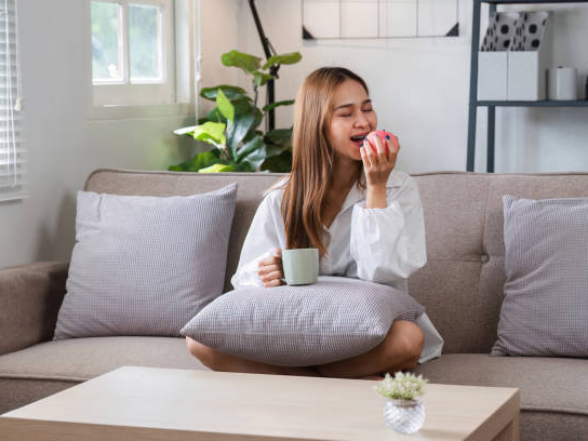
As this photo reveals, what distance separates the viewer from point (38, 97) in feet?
9.20

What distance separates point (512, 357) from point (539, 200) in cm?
39

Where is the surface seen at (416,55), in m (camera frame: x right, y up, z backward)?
(0.51, 0.68, -3.95)

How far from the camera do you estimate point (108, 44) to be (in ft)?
10.9

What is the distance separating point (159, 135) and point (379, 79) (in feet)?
3.34

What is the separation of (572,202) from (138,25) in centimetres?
189

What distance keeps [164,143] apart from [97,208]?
985 millimetres

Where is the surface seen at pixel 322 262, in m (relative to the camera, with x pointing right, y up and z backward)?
(0.07, -0.10, -2.19)

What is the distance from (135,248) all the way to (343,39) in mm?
1872

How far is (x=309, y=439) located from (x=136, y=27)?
7.98 feet

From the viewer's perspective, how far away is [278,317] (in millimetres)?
1853

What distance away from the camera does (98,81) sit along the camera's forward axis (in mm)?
3247

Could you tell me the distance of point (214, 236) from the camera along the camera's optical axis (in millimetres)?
2494

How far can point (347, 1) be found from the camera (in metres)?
4.01

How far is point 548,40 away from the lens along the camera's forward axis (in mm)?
3754

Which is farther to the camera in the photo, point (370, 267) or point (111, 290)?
point (111, 290)

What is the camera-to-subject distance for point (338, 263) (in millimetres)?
2198

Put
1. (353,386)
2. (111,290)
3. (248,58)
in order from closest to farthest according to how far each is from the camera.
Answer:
(353,386) < (111,290) < (248,58)

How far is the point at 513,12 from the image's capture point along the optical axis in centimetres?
354

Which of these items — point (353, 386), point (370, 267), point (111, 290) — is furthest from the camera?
point (111, 290)

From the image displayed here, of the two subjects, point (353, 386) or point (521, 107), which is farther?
point (521, 107)

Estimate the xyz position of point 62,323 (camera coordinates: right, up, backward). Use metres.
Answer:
(-0.60, -0.27, -2.47)

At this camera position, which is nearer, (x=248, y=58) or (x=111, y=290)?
(x=111, y=290)
